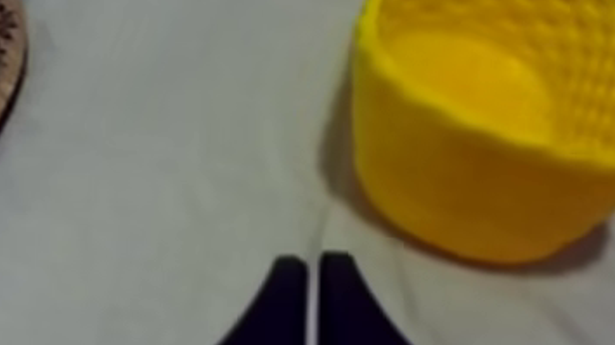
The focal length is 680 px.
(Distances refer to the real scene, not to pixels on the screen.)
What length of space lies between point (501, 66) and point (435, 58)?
0.170 ft

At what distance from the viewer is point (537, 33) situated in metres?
0.46

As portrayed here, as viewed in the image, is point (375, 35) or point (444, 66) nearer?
point (375, 35)

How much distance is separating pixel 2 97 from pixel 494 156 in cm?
26.7

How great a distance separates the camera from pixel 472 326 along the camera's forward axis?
0.34 meters

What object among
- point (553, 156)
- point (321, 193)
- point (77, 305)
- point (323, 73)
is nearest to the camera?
point (553, 156)

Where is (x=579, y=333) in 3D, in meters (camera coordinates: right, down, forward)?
(0.148, 0.091, 0.342)

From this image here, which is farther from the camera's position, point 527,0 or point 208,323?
point 527,0

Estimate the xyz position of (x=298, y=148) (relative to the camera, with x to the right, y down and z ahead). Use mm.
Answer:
(-5, -14, 388)

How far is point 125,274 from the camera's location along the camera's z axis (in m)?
0.32

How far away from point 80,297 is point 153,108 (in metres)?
0.13

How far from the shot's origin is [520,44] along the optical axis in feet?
1.53

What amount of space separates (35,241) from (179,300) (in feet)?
0.26

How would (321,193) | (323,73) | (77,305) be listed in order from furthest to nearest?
1. (323,73)
2. (321,193)
3. (77,305)

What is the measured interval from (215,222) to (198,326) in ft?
0.20

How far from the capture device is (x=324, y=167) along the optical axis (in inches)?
15.10

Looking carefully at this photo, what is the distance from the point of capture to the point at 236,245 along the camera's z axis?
34.0cm

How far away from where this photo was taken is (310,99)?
415 mm

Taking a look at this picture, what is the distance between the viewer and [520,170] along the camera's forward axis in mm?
281

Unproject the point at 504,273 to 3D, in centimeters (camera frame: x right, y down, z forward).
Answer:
(10.9, 5.7, 36.0)

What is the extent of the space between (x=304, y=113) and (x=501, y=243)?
0.14 metres

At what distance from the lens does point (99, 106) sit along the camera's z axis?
37.9 centimetres

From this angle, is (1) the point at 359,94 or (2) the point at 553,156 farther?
(1) the point at 359,94
